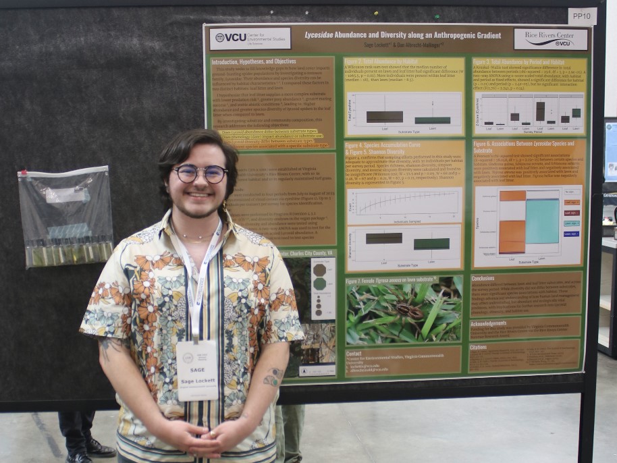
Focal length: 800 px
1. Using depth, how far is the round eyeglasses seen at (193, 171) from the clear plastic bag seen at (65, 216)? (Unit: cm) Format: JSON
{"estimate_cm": 57}
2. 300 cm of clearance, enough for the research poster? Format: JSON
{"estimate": true}
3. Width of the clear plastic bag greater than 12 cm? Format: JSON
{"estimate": true}
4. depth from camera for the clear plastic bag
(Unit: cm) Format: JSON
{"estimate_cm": 239}
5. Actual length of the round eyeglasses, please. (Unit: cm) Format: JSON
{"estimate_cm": 14}
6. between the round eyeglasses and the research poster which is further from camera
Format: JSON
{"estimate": "research poster"}
